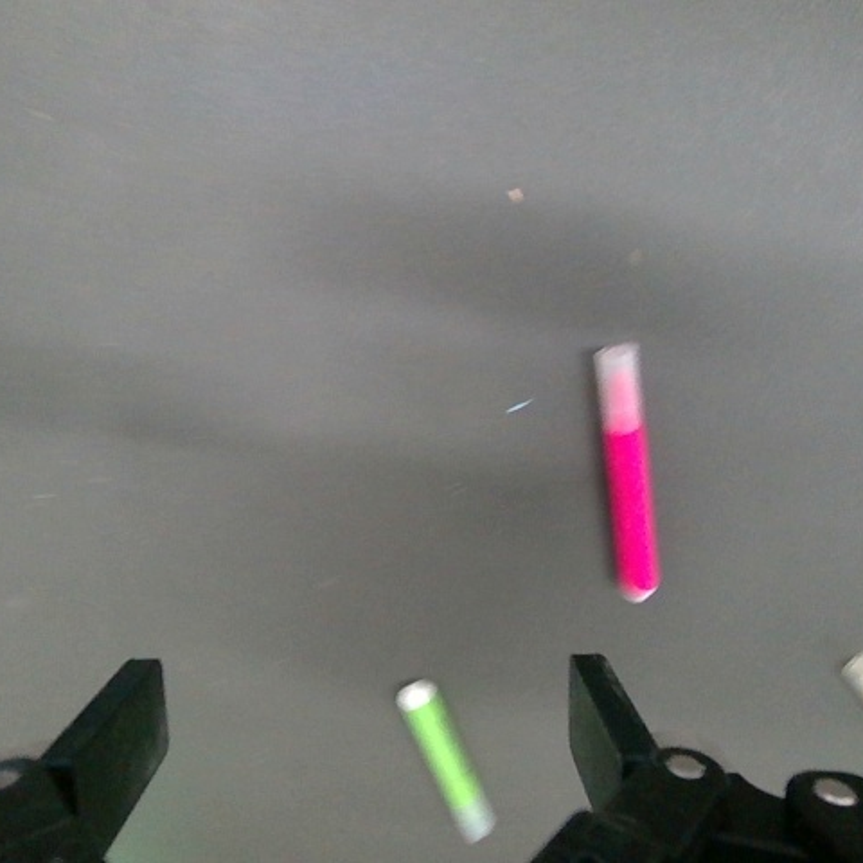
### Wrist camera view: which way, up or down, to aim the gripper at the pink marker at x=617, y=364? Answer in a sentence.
In the camera picture, the jaws need to travel toward the pink marker by going up.

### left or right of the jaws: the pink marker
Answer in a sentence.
To grasp the pink marker, the jaws have to slide right.

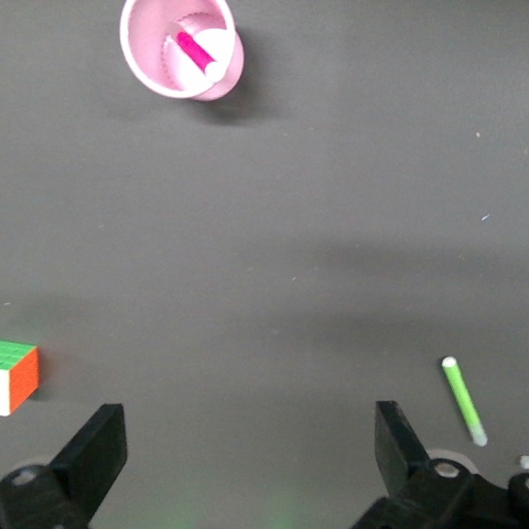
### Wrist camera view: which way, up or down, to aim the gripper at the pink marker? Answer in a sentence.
In the camera picture, the jaws need to travel toward the pink marker by going up.

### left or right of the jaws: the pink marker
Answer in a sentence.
To grasp the pink marker, the jaws have to slide left.

